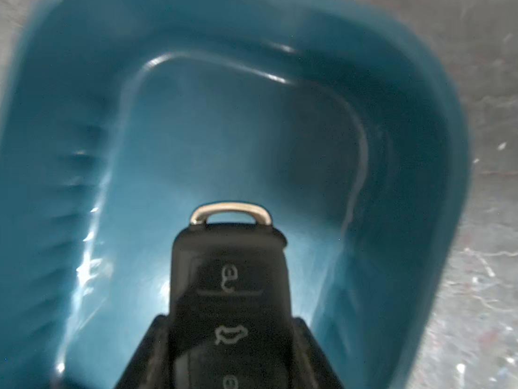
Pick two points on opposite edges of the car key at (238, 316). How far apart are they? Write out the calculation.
Actual size ≈ 3.1 cm
Edges: (170, 316), (291, 316)
Apparent size = 291 - 170 = 121 px
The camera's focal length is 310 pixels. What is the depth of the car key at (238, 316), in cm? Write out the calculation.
Distance = focal length · actual size / apparent size = 310 · 3.1 / 121 = 7.9 cm
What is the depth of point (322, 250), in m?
0.165
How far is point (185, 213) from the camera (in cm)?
17.9
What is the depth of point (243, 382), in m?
0.078
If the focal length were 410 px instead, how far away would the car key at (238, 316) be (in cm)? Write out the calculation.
Distance = focal length · actual size / apparent size = 410 · 3.1 / 121 = 10.5 cm
